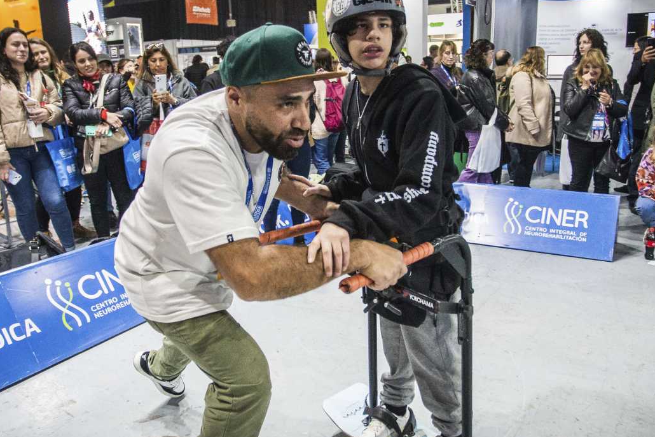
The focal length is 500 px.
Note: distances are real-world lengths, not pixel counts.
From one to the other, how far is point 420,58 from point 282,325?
6.84 meters

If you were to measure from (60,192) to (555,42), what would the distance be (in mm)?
9372

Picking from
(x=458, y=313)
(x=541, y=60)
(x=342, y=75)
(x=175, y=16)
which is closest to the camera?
(x=342, y=75)

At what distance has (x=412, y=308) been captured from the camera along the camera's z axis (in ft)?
5.86

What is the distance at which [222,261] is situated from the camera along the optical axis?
1314 millimetres

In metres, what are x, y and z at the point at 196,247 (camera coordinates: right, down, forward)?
(-0.34, 0.07, 1.33)

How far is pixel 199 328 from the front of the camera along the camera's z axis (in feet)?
5.57

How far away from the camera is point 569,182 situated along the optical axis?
17.4ft

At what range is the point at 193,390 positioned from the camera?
2.89m

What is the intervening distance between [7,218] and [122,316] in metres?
2.64

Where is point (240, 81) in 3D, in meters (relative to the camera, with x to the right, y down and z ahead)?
(-0.25, -0.40, 1.45)

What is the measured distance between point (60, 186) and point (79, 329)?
192 cm

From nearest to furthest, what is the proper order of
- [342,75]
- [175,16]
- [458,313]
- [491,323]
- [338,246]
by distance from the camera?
[338,246]
[342,75]
[458,313]
[491,323]
[175,16]

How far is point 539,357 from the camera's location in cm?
296

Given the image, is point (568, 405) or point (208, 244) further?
point (568, 405)

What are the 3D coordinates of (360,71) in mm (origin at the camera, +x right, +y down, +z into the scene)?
(119, -517, 1723)

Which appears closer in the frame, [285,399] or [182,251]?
[182,251]

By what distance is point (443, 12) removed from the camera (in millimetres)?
21145

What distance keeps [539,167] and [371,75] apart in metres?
7.02

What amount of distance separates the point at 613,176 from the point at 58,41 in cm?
1277

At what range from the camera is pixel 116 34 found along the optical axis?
53.1ft

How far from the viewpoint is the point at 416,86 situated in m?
1.61

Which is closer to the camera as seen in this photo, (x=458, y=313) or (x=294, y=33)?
(x=294, y=33)
